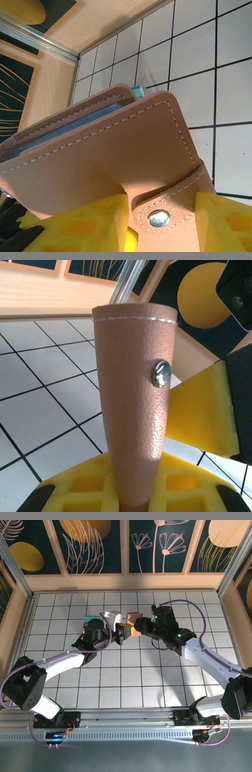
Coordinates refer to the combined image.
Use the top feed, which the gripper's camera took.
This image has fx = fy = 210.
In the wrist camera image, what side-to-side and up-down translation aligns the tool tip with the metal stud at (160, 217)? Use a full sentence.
Before approaching the metal stud at (160, 217), the arm must first move 0.0 cm to the left and 0.5 cm down.
